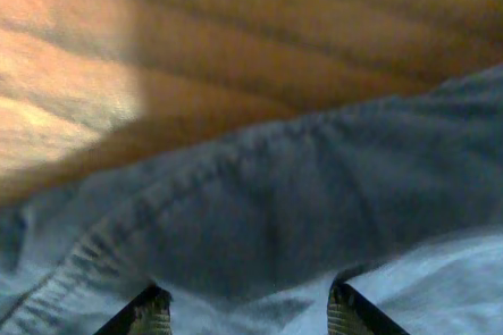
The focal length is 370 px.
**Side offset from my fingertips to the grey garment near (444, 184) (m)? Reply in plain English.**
The side offset from the fingertips to the grey garment near (444, 184) works out to 0.059 m to the right.

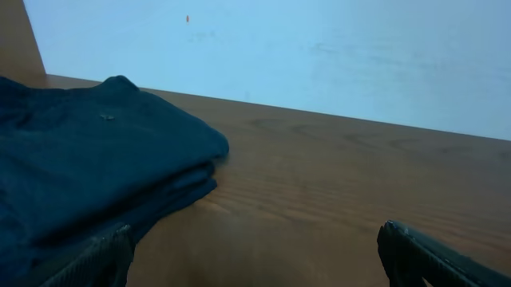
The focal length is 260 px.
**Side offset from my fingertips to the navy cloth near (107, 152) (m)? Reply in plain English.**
The side offset from the fingertips to the navy cloth near (107, 152) works out to 0.153 m to the left.

